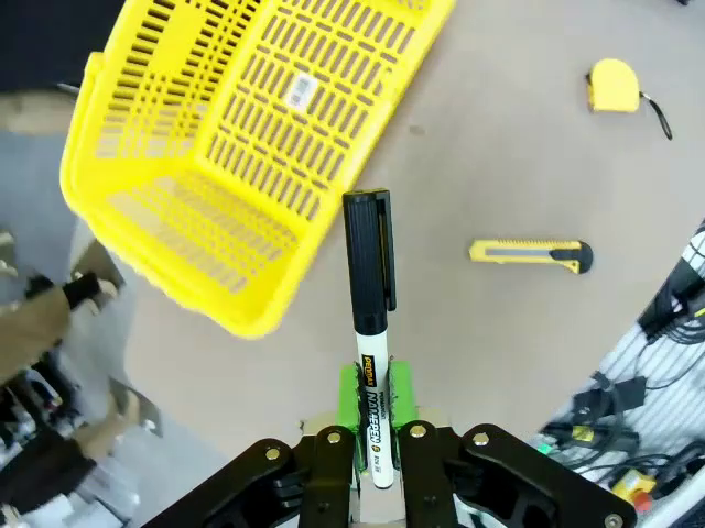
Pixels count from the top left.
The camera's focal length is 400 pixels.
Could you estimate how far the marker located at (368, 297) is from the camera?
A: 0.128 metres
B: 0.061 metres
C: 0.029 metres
A
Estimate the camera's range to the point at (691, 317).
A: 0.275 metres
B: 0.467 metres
B
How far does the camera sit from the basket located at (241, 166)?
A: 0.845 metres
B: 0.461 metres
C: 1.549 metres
B
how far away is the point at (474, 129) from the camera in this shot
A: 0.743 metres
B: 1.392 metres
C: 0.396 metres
C
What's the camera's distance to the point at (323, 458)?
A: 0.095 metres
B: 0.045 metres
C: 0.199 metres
A
